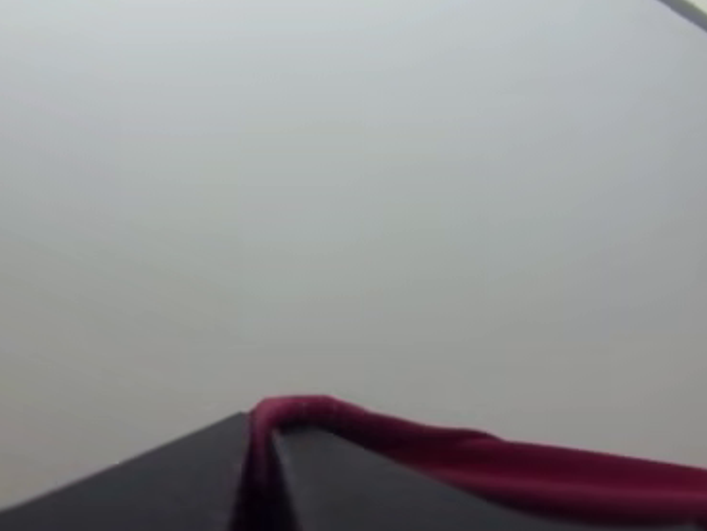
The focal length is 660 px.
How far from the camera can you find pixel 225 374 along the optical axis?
719mm

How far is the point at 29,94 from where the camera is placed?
685 mm

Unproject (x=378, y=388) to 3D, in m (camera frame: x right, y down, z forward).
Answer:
(0.031, 0.144, 0.771)

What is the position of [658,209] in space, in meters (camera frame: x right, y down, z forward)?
(0.471, -0.082, 0.938)

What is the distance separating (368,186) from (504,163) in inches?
7.81

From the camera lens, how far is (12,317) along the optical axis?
25.75 inches

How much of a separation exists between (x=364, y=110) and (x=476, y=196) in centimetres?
17.9

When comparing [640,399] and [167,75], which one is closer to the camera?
[167,75]

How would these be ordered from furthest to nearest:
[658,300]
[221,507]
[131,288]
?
1. [658,300]
2. [131,288]
3. [221,507]

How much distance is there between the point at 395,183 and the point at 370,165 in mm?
37

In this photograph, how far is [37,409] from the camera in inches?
25.63

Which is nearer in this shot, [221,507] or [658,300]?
[221,507]

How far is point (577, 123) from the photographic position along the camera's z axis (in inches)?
35.72

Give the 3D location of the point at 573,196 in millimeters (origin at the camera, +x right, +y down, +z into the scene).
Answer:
(310, -94, 888)

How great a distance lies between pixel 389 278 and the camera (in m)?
0.790

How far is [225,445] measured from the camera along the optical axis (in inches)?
3.26

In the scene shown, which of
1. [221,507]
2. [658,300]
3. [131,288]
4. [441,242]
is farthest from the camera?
[658,300]

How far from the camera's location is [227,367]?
72.1cm

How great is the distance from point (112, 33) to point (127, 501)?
0.775 metres

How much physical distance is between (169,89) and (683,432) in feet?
2.895

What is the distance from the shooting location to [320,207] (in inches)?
30.49

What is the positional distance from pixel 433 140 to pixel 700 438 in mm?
631
